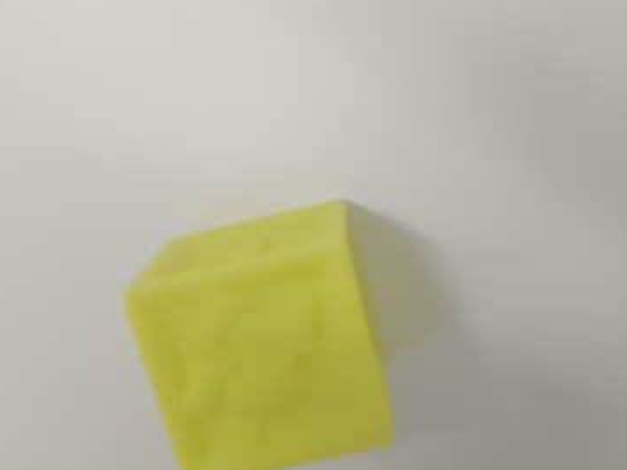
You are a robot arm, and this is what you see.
Of the surface at x=44, y=354 and the surface at x=242, y=319, which is a longer way from the camera? Answer in a sentence. Of the two, the surface at x=44, y=354 and the surface at x=242, y=319, the farther is the surface at x=44, y=354.
Give me the depth of the surface at x=566, y=246. Answer in a sentence. The range from the camera to the surface at x=566, y=246 is 0.251m.
Need depth of the surface at x=584, y=263 from the camera. Answer in a sentence. By my estimate, the surface at x=584, y=263 is 0.252m from the camera.
What is the depth value of the surface at x=63, y=114? Answer in a sentence. The surface at x=63, y=114 is at a depth of 0.246m.
Let me know the depth of the surface at x=474, y=396. Answer in a sentence. The surface at x=474, y=396 appears at a camera distance of 0.261m.
depth of the surface at x=25, y=300
Answer in a sentence. Looking through the camera, the surface at x=25, y=300 is about 0.258m away.
